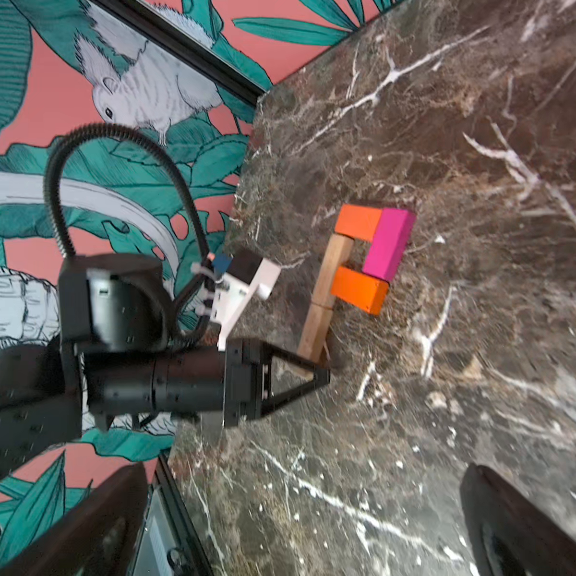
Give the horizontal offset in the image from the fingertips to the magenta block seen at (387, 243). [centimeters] Best guess: 7.7 centimeters right.
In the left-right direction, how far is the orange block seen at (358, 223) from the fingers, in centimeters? It comes to 5.7 centimeters right.
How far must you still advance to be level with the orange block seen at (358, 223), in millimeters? About 266 millimeters along the axis.
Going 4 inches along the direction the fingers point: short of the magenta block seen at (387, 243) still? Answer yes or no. yes
